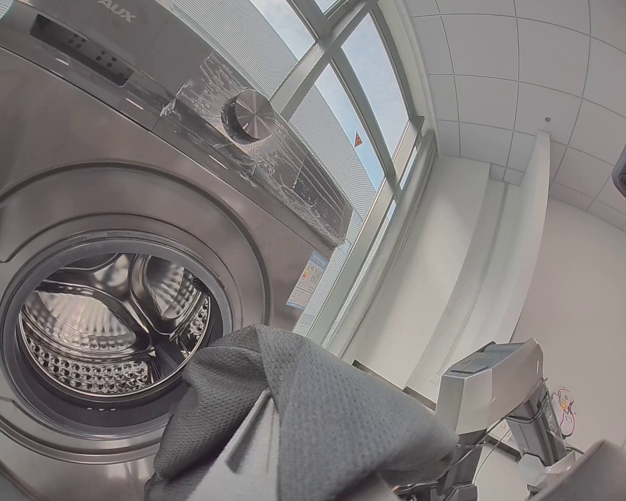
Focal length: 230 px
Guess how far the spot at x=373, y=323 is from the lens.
Approximately 7.8 ft.
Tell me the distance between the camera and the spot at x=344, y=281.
I'd say 7.2 ft.
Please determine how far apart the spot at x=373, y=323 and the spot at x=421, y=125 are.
Roughly 7.8 ft in a straight line.
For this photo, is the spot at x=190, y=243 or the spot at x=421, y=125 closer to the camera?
The spot at x=190, y=243 is closest.
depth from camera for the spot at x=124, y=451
Around 0.7 ft.
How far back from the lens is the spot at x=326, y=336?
The camera is 7.4 ft from the spot at x=326, y=336.
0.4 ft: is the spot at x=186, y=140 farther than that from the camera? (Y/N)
Y.
